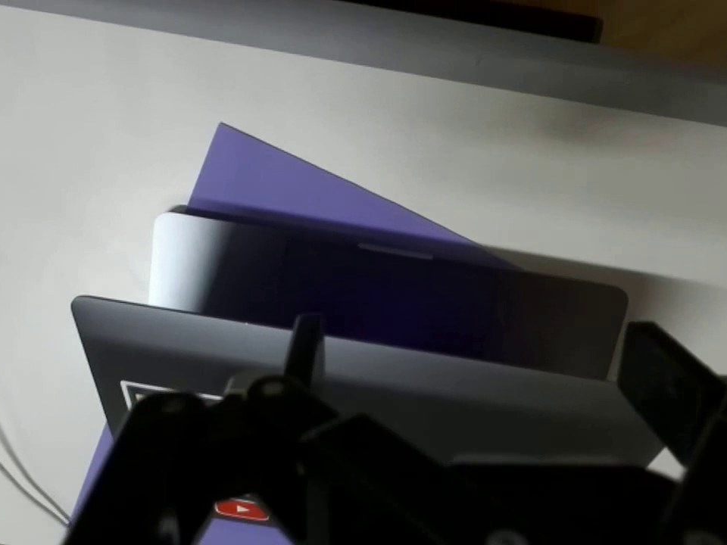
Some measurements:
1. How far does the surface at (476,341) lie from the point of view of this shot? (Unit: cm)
37.2 cm
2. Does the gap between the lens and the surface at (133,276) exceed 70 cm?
no
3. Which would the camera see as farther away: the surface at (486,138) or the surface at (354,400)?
the surface at (486,138)
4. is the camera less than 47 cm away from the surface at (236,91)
yes
